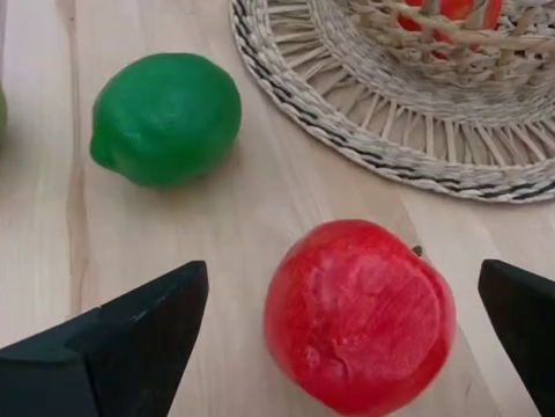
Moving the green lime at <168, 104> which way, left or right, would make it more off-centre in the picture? left
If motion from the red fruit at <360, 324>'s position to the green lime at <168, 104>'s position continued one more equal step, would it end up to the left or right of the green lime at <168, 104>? left
